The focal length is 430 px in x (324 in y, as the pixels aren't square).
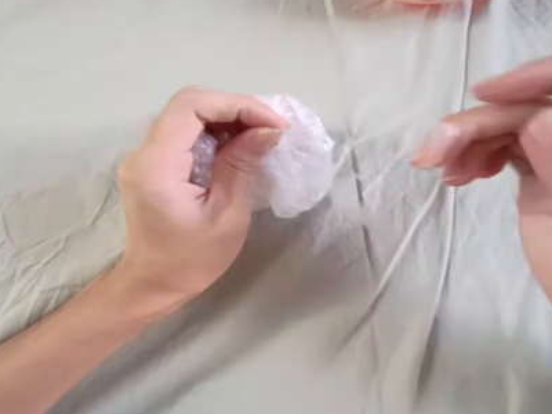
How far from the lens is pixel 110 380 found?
0.235 meters

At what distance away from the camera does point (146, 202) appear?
0.177 m

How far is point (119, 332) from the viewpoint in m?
0.205

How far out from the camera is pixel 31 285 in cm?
25.2

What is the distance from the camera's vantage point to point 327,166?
0.734 feet

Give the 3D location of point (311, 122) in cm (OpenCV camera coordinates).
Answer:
(1.7, -5.8, 22.7)

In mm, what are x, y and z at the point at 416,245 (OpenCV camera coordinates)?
(79, 29, 259)

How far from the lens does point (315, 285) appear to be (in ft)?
0.828

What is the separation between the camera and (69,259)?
0.258 meters

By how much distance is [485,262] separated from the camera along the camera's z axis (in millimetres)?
257

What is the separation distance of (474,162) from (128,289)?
0.537 ft

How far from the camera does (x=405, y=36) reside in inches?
11.77

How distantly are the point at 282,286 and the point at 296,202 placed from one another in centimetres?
7.3

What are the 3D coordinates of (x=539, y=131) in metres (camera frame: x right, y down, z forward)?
(0.078, -0.030, 0.139)
